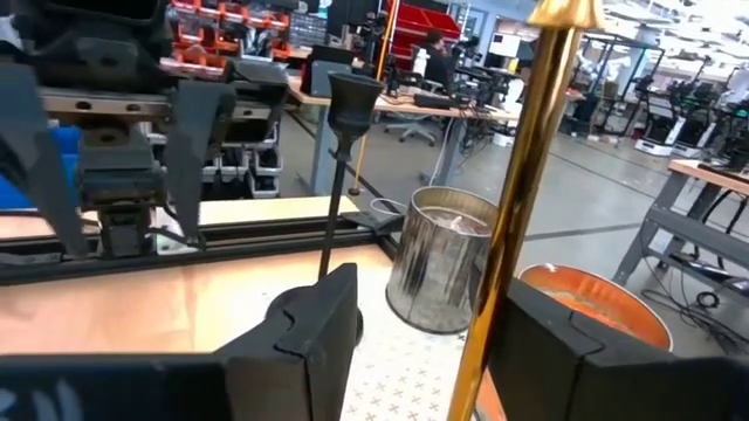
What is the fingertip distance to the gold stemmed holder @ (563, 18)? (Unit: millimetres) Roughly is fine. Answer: 73
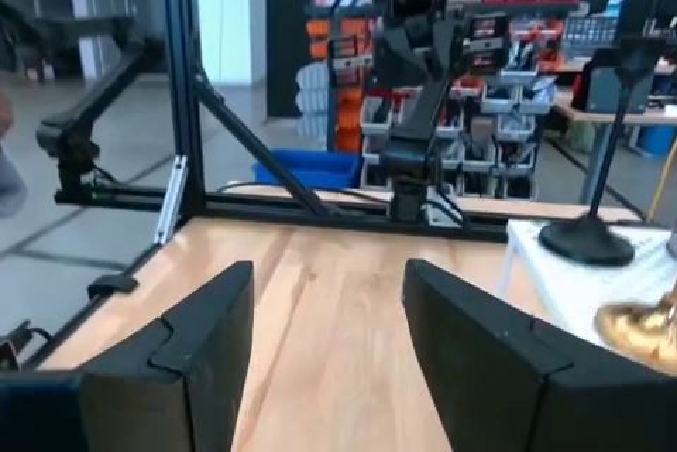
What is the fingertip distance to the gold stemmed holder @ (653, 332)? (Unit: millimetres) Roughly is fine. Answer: 256
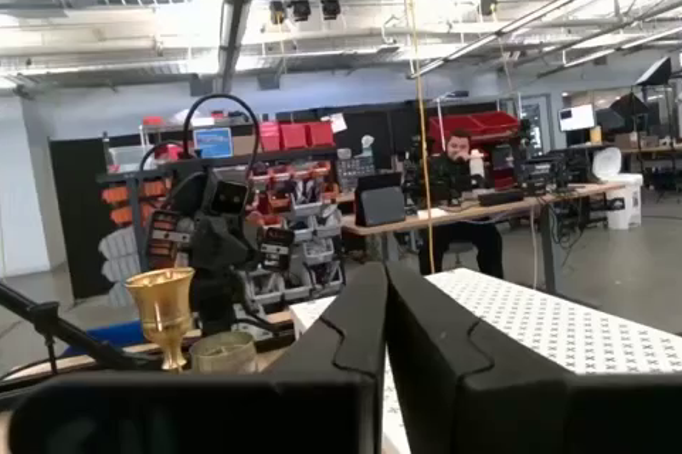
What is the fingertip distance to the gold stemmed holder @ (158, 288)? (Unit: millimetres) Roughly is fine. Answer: 141
